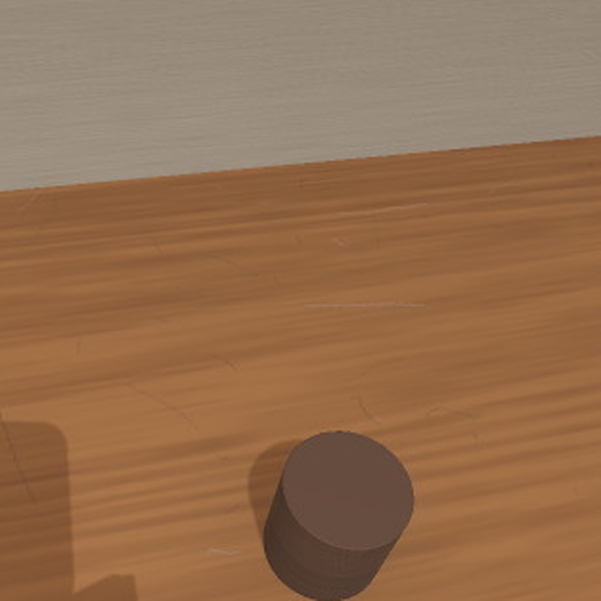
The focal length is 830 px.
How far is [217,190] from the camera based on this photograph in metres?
0.32

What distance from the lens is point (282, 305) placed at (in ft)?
0.94

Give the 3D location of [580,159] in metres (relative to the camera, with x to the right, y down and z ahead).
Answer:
(0.118, -0.059, 0.374)

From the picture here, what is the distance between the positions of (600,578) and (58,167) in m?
0.23

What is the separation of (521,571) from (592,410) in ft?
0.22

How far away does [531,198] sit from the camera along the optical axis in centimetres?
35.1

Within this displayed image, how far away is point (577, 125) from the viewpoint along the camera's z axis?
0.39m

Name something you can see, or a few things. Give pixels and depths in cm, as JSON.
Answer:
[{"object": "cylinder", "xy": [335, 515], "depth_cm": 20.1}]

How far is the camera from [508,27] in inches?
17.41

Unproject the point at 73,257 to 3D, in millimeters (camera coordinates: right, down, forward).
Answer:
(-79, -15, 285)

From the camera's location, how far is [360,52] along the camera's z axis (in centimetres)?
40.5

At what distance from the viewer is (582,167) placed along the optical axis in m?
0.37

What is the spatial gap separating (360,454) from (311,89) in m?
0.21

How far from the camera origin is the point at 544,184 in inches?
14.10
